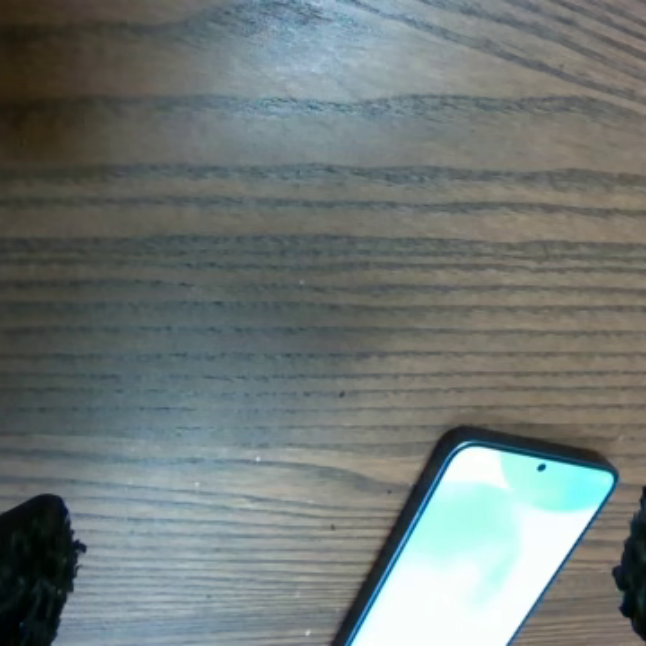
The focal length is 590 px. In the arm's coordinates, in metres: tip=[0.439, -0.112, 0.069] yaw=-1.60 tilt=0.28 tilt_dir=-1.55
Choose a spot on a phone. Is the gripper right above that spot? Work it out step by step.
Phone: at (510, 494)
Spot straight below the gripper: (279, 332)
Error right in the image ≈ 0.076 m
Error up in the image ≈ -0.069 m
Image right, in the arm's axes = (cos(yaw), sin(yaw)) = (cos(-1.60), sin(-1.60)) = (-0.029, -1.000)
Image up, in the arm's axes = (-sin(yaw), cos(yaw)) = (1.000, -0.029)
Move = error right · image right + error up · image up = 0.076 · (-0.029, -1.000) + (-0.069) · (1.000, -0.029) = (-0.071, -0.074) m
New position = tip + move = (0.439, -0.112) + (-0.071, -0.074) = (0.368, -0.186) m
Length of the move = √((-0.071)² + (-0.074)²) = 0.103 m
Lined up (within 0.02 m)? 0.103 ≥ 0.02, so no
